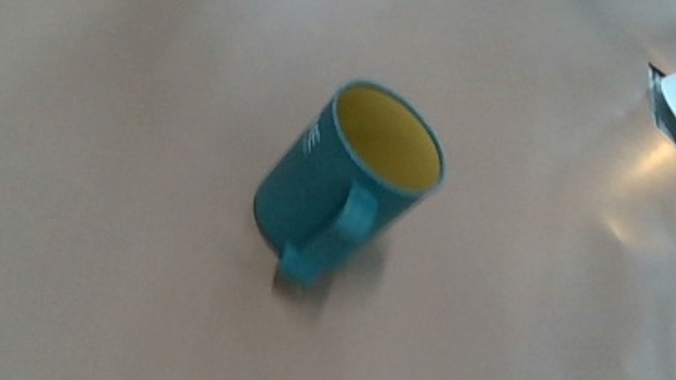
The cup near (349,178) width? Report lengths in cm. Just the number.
7.0
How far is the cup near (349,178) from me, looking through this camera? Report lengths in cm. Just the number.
38.1
